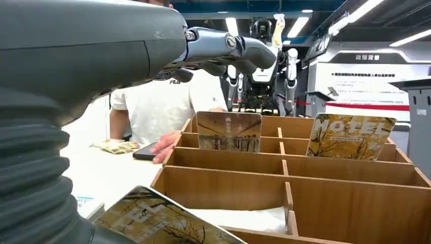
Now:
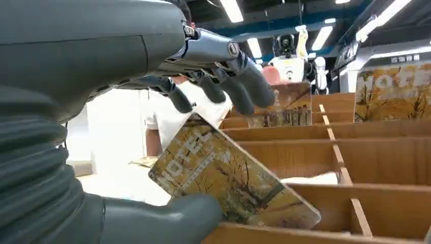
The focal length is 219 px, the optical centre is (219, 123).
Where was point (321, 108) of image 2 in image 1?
[279, 132]
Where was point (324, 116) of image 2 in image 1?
[280, 143]
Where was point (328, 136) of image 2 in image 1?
[282, 167]
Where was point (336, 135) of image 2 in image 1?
[289, 167]
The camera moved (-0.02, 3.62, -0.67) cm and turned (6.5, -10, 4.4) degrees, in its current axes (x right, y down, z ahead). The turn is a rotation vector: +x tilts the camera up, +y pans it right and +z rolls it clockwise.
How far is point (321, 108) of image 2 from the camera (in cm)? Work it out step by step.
Match in image 1: (279, 132)
Lens distortion: small
Without the rotation = (279, 132) rotated by (-6.5, 10, -4.4) degrees = (325, 152)
Disparity in y = 152 − 108 = 44 px
Pixels from centre = 152 − 123 = 29 px
Depth = (focal length × move down − pixels from centre × move ahead) ÷ disparity = (219 × 3.62 − 29 × (-0.67)) ÷ 44 = (792.78 − (-19.43)) ÷ 44 = 812.21 ÷ 44 = 18.5 cm
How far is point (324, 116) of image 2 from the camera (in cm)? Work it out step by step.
Match in image 1: (280, 143)
Lens distortion: small
Without the rotation = (280, 143) rotated by (-6.5, 10, -4.4) degrees = (328, 164)
Disparity in y = 164 − 116 = 48 px
Pixels from centre = 164 − 123 = 41 px
Depth = (focal length × move down − pixels from centre × move ahead) ÷ disparity = (219 × 3.62 − 41 × (-0.67)) ÷ 48 = (792.78 − (-27.47)) ÷ 48 = 820.25 ÷ 48 = 17.1 cm
